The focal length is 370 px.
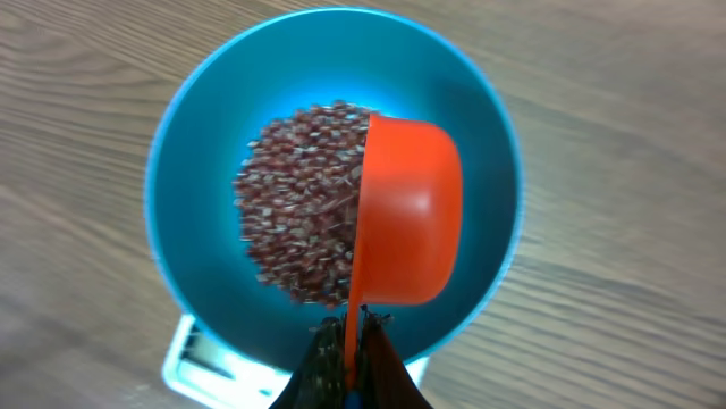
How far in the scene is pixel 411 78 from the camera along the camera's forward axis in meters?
0.196

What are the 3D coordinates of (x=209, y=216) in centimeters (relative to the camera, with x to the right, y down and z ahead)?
(-8.0, 0.7, 19.6)

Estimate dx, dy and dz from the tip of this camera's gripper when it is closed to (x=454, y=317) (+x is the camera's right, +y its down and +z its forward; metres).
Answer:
(0.040, 0.014, 0.061)

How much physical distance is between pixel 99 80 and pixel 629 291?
1.379 ft

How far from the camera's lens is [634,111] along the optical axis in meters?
0.264

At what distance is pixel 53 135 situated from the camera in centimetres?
28.4

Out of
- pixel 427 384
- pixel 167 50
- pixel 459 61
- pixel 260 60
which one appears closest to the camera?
pixel 459 61

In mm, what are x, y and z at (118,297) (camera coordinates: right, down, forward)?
(-172, 67, 260)

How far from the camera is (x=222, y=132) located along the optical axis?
19.8cm

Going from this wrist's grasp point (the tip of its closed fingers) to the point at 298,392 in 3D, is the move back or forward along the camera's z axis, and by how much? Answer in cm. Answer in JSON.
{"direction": "back", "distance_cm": 3.6}

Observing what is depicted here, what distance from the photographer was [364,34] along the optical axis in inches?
7.15

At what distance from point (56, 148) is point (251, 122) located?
186 mm

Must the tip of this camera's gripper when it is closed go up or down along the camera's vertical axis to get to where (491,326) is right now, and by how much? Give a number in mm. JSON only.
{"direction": "down", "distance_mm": 48}

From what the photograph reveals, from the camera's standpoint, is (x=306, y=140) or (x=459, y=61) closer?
(x=459, y=61)

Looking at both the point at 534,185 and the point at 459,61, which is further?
the point at 534,185

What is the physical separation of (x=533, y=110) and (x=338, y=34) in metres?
0.163

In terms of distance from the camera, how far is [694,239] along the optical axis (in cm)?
24.8

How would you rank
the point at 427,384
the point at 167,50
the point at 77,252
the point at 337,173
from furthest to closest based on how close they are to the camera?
1. the point at 167,50
2. the point at 77,252
3. the point at 427,384
4. the point at 337,173

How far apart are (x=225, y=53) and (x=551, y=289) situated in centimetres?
24.4

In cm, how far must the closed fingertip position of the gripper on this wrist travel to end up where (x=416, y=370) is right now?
14.9

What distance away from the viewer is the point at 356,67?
8.04 inches

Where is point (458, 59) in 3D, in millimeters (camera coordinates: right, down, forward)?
(44, -64, 164)

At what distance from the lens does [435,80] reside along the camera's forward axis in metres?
0.184

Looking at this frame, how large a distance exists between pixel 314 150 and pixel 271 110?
3.6 centimetres

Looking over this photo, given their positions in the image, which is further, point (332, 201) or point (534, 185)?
point (534, 185)

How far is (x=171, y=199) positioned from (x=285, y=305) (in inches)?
3.12

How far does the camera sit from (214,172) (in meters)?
0.200
